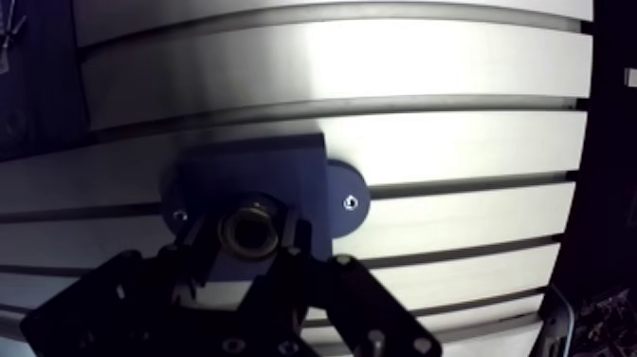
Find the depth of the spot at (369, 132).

19.1 centimetres

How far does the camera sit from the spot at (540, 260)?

23.1 centimetres

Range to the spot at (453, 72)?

17.6 centimetres

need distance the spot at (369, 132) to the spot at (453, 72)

5.7 centimetres

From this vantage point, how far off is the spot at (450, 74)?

17.7 centimetres

